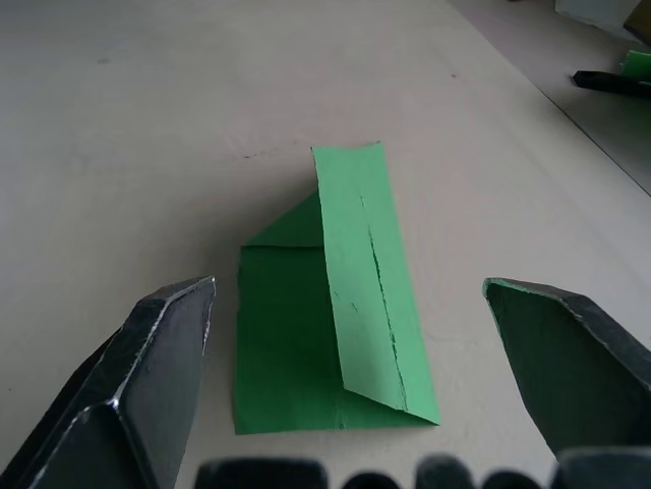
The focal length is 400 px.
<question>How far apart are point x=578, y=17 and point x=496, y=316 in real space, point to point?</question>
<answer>40.5 centimetres.</answer>
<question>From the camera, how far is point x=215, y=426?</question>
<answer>12.9 centimetres.</answer>
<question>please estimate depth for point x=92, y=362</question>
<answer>6.2 centimetres.</answer>
